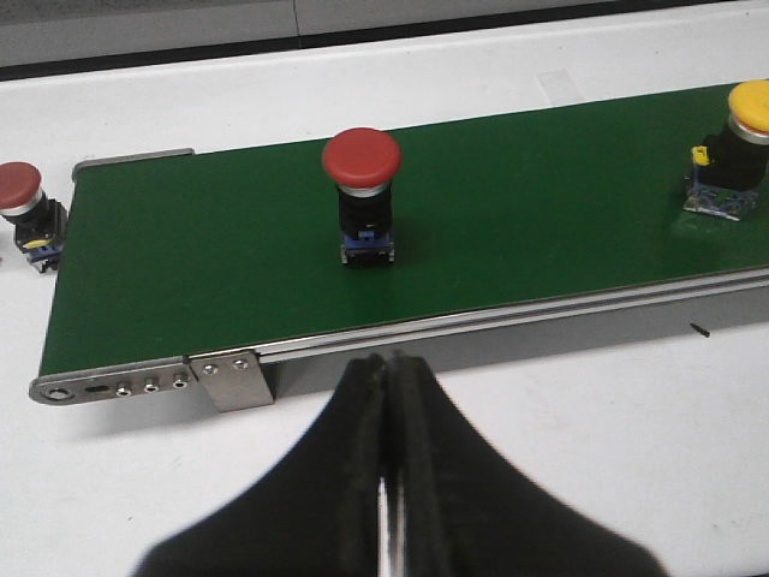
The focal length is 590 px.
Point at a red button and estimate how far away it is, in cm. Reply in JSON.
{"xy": [362, 156], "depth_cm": 28.0}
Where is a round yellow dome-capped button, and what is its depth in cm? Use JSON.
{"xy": [749, 99], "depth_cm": 31.2}
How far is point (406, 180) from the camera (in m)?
0.373
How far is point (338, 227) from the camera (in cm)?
35.3
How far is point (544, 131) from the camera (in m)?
0.395
